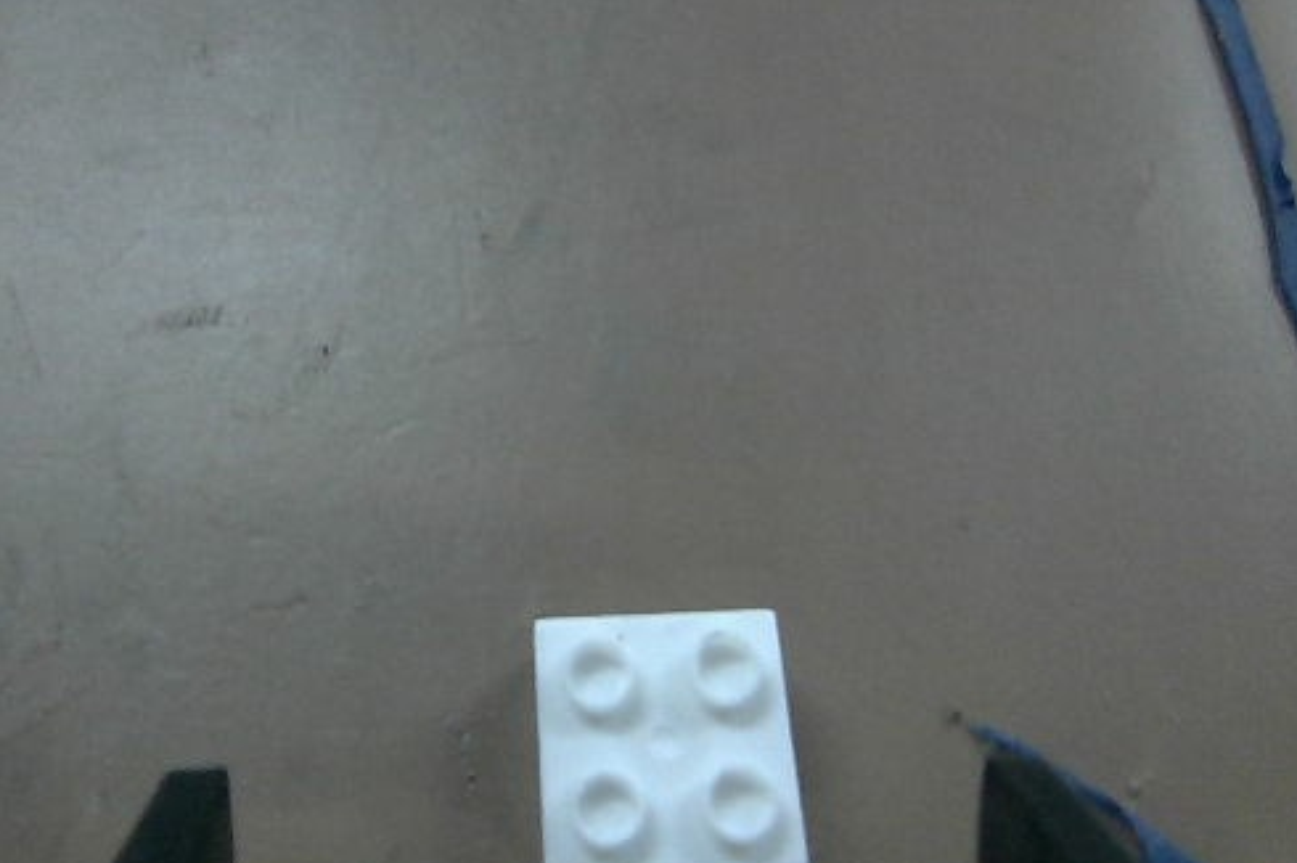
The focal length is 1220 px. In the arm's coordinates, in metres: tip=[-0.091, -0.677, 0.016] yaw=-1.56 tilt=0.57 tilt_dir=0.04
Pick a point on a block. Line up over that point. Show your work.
Block: pixel (665, 721)
Spot straight below the gripper: (601, 803)
Error right in the image ~ 0.008 m
Error up in the image ~ 0.008 m
Image right, in the arm's axes = (cos(yaw), sin(yaw)) = (cos(-1.56), sin(-1.56)) = (0.011, -1.000)
Image up, in the arm's axes = (-sin(yaw), cos(yaw)) = (1.000, 0.011)
Move = error right * image right + error up * image up = 0.008 * (0.011, -1.000) + 0.008 * (1.000, 0.011) = (0.008, -0.008) m
Target = tip + move = (-0.091, -0.677) + (0.008, -0.008) = (-0.083, -0.685) m
Length of the move = sqrt(0.008**2 + (-0.008)**2) = 0.011 m
Already lined up (within 0.02 m)? 0.011 < 0.02, so yes
